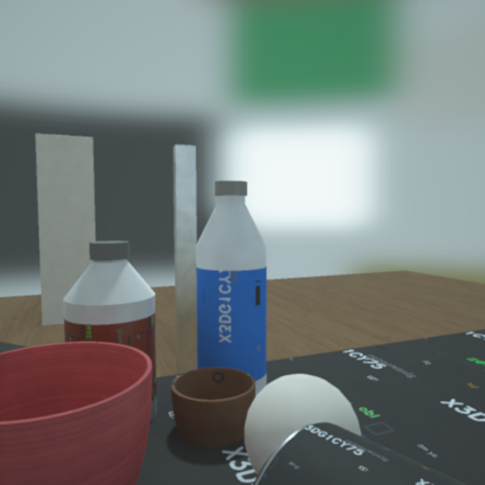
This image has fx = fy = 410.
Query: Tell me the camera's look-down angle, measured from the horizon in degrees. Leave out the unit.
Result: 4
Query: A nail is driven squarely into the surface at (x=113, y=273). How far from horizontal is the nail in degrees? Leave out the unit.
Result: 38
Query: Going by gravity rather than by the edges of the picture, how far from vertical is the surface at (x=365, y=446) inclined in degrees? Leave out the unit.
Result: 78
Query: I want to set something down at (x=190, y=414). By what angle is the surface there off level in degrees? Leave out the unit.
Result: 86
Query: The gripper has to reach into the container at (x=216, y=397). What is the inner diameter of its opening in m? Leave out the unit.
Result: 0.059
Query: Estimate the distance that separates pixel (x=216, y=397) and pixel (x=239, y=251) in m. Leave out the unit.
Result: 0.122
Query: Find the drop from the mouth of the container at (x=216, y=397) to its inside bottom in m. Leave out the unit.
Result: 0.031
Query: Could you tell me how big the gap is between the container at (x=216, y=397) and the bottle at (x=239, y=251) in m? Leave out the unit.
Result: 0.010
